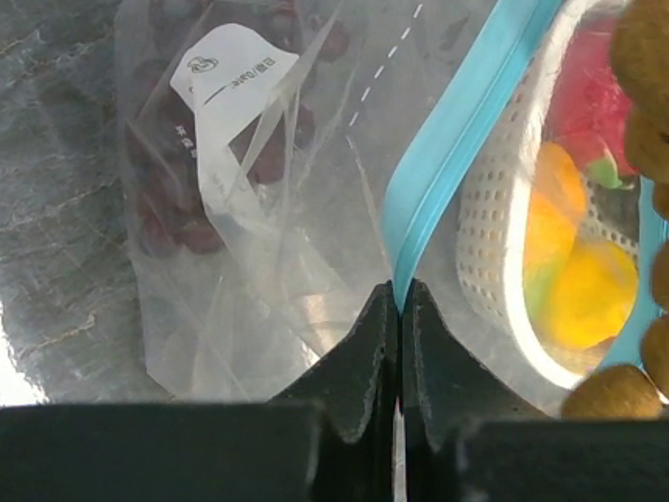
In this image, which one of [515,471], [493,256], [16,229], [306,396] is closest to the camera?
[515,471]

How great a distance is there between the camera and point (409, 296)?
132 millimetres

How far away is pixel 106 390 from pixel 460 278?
0.202 m

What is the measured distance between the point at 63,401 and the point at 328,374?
0.270 meters

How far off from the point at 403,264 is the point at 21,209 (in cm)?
23.3

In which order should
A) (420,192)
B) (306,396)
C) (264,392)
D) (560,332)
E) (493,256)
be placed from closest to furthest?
(306,396), (420,192), (493,256), (264,392), (560,332)

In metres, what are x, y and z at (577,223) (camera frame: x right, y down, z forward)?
(0.147, -0.016, 0.356)

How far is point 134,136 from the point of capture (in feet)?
1.006

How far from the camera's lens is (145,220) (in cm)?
31.3

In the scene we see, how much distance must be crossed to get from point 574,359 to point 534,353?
2.87 inches

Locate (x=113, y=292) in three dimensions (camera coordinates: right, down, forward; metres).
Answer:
(-0.107, 0.020, 0.313)

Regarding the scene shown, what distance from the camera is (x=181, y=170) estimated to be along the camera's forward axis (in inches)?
12.15

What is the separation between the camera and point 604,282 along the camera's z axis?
36.0cm

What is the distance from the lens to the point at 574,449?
32mm

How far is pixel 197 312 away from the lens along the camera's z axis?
328 mm

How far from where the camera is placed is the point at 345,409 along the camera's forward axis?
79 mm

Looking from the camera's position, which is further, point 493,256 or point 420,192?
point 493,256

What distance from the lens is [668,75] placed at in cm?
9.0

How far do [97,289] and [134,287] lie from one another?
17 millimetres

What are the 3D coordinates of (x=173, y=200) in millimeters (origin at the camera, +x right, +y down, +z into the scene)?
(-78, -25, 312)

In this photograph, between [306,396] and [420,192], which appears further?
[420,192]

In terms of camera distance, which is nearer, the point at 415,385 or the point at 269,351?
the point at 415,385

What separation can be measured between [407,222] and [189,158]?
0.683 ft
